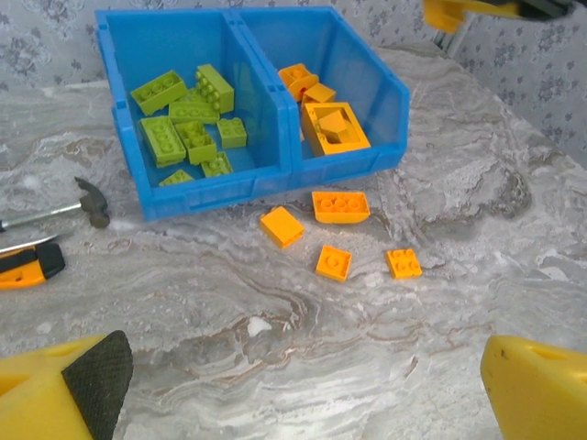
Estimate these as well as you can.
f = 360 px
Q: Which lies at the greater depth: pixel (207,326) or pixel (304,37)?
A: Pixel (304,37)
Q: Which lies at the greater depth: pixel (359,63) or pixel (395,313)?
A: Pixel (359,63)
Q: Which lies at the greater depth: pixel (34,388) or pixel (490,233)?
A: Pixel (490,233)
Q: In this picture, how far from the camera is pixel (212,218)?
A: 15.5 inches
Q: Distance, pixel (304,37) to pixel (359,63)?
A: 4.1 inches
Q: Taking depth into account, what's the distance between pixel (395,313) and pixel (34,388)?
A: 13.4 inches
